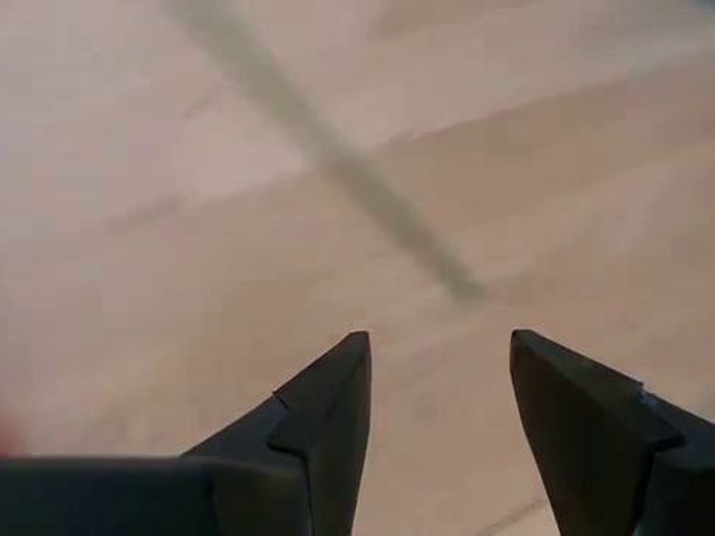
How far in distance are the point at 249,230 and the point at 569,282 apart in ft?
0.524

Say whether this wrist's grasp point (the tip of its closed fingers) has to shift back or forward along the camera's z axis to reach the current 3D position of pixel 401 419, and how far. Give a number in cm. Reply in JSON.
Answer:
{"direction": "forward", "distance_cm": 11.5}

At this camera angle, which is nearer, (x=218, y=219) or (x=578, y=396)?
(x=578, y=396)

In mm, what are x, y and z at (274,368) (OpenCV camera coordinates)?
(-35, 44, 212)

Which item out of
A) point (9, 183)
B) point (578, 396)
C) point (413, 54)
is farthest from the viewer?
point (413, 54)

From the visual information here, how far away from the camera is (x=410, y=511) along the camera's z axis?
0.224 metres

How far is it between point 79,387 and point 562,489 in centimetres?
18.7

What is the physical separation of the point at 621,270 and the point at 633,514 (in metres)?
0.218

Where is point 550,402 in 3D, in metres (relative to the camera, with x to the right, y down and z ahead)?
(0.034, 0.024, 0.082)

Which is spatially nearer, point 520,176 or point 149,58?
point 149,58

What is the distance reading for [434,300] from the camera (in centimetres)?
22.6

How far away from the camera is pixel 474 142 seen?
0.230 m

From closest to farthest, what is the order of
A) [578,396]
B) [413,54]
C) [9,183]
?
[578,396] → [9,183] → [413,54]

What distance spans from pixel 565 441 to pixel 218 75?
0.194 meters

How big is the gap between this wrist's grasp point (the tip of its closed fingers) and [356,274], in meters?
0.114

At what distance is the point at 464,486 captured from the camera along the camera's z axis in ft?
0.752

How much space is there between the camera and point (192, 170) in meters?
0.205

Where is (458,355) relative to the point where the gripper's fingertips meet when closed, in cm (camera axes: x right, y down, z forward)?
(3.0, 2.2, 12.0)

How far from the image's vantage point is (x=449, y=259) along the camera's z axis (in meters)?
0.228

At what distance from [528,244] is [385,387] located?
0.327 feet

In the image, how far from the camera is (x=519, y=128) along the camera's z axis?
0.235m

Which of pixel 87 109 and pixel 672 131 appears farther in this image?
pixel 672 131

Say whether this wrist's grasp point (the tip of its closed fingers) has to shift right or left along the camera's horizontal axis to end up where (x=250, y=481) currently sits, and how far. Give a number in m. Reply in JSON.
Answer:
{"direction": "left", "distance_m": 0.028}

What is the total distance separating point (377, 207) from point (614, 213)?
5.09 inches

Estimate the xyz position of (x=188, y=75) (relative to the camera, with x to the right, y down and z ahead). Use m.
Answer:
(-0.069, -0.080, 0.205)

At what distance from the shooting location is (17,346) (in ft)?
0.633

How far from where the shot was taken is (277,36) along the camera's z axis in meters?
0.212
